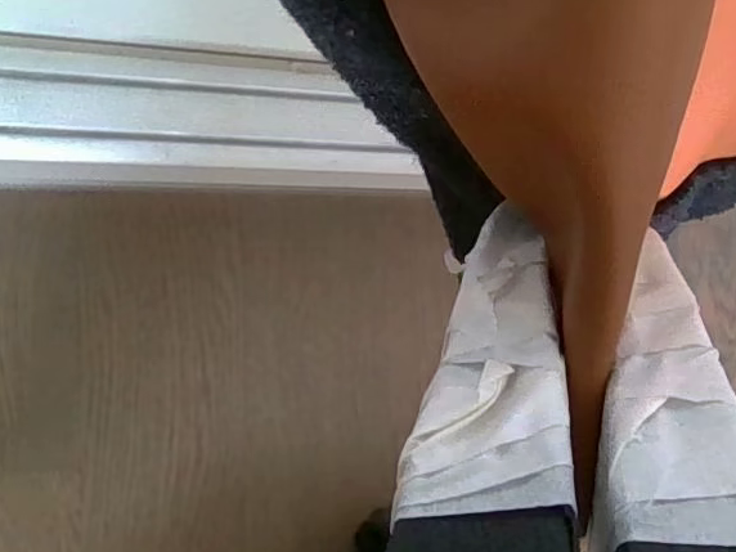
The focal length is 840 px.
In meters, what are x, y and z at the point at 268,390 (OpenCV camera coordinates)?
(-0.088, 0.106, 0.801)

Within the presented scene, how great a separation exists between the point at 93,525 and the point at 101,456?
61 mm

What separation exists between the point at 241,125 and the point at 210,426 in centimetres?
28.9

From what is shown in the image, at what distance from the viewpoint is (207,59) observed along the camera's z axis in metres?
0.644

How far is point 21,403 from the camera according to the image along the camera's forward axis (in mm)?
745

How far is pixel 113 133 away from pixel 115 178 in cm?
3.2

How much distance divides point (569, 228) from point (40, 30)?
0.568 meters

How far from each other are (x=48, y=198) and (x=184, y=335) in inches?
6.27

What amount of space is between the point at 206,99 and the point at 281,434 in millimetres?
326

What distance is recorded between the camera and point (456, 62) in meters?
0.138

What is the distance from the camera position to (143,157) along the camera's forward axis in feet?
2.062

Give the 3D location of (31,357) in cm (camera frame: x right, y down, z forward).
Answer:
(-27.4, 6.7, 74.4)

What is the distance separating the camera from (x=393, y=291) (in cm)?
81.2

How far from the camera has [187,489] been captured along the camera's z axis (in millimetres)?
790

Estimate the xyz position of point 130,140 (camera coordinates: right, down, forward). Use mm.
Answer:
(-165, -96, 626)

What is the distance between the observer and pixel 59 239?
73.8 centimetres

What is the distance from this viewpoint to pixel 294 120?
66.5cm

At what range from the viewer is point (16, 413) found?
0.745 metres
